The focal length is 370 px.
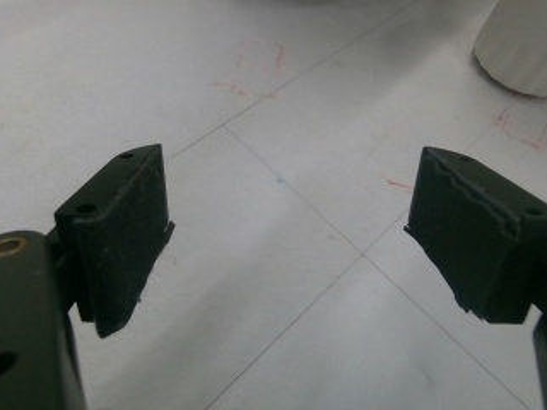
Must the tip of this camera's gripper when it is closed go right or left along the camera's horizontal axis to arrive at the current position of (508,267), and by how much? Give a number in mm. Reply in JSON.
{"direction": "right", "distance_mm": 45}

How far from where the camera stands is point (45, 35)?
209 mm

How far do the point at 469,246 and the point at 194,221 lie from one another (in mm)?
109

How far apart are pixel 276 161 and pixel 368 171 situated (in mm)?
45

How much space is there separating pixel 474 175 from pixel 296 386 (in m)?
0.093

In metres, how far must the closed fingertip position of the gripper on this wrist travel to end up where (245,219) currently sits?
0.058

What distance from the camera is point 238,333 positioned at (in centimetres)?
13.9

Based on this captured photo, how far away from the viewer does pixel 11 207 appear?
156mm

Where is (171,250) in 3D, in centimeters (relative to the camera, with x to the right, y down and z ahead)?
(-4.2, 1.9, 15.3)

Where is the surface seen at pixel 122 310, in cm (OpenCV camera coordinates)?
(-3.4, 2.3, 8.2)

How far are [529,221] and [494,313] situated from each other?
23mm

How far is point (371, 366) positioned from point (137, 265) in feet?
0.315

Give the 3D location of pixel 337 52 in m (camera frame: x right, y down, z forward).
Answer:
(0.038, -0.091, 0.220)

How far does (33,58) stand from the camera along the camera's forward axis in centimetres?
19.9

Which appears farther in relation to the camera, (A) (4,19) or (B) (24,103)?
(A) (4,19)

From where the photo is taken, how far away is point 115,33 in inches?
8.43

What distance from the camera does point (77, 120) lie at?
18.1 cm

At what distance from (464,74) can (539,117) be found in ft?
0.153

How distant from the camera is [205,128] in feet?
0.608

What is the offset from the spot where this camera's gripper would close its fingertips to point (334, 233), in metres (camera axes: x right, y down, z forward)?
(0.024, 0.017, 0.056)

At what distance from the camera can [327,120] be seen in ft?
0.639

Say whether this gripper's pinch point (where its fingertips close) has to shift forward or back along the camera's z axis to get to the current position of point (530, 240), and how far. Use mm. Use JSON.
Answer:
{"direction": "back", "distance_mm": 35}

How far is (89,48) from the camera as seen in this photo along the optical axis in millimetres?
206

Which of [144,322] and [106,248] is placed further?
[144,322]

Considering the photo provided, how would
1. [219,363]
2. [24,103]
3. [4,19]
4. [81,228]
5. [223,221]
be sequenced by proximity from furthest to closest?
[4,19] → [24,103] → [223,221] → [219,363] → [81,228]

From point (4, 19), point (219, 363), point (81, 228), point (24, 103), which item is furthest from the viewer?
point (4, 19)

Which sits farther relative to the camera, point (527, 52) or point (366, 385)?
point (527, 52)
